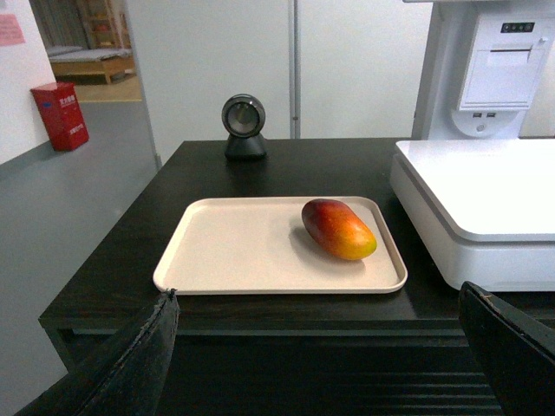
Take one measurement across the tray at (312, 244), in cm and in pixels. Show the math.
Actual size ≈ 29.8 cm
Edge pixels: (167, 246), (394, 244)
Size in the image = √((394 - 167)² + (246 - 244)²) = 227 px
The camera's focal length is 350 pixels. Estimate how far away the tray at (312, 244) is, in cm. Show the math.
Depth = focal length · actual size / size in the image = 350 · 29.8 / 227 = 45.9 cm
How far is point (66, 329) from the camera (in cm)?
38.9
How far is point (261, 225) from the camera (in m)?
0.523
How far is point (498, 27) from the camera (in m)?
0.526
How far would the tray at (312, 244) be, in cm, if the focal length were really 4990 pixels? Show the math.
Depth = focal length · actual size / size in the image = 4990 · 29.8 / 227 = 655.1 cm
